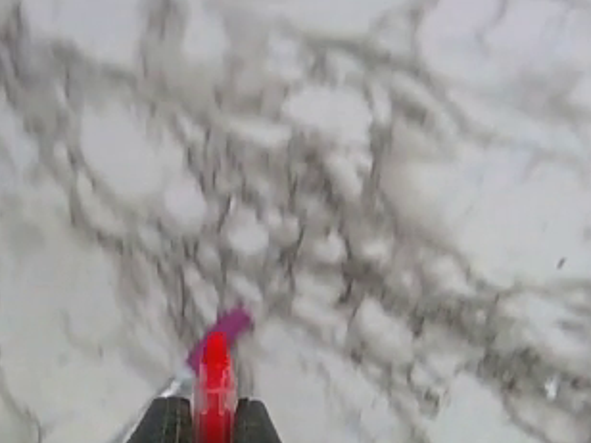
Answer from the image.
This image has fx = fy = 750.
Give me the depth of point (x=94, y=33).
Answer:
about 505 millimetres
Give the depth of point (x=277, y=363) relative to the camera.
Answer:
about 373 millimetres
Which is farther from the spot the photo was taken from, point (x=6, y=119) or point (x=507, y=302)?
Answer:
point (x=6, y=119)
